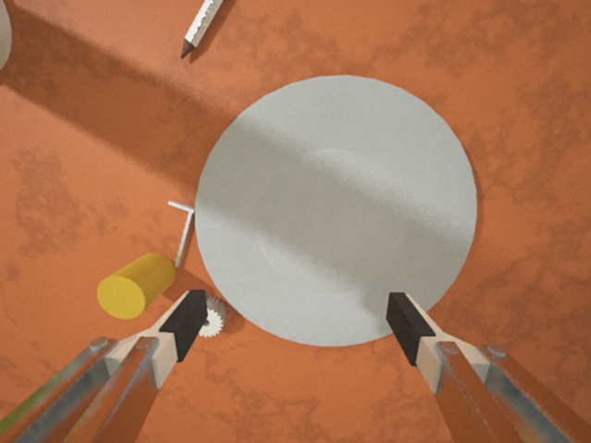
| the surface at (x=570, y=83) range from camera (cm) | 19 |
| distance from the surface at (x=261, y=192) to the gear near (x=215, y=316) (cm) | 13 |
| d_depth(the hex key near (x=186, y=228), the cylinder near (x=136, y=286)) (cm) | 3 |
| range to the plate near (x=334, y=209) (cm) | 22 |
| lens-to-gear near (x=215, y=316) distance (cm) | 23 |
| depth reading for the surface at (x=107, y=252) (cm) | 24 |
